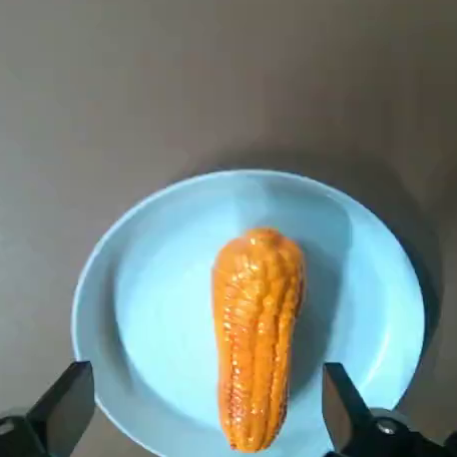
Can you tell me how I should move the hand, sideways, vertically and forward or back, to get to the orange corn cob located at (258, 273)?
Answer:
right by 1.9 cm, up by 3.6 cm and forward by 1.0 cm
